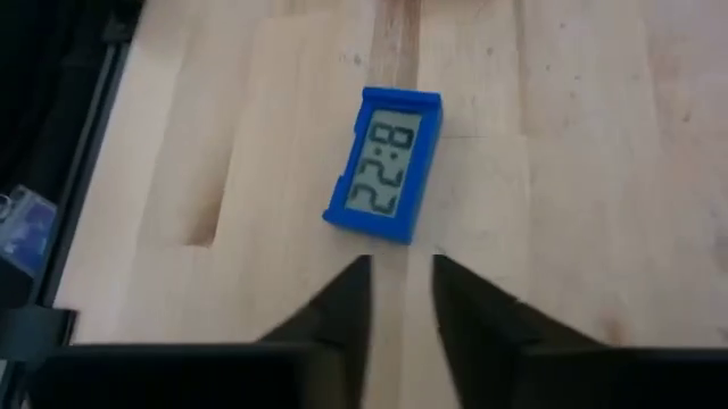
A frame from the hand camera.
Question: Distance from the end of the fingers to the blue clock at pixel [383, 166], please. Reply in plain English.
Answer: Approximately 2 inches.

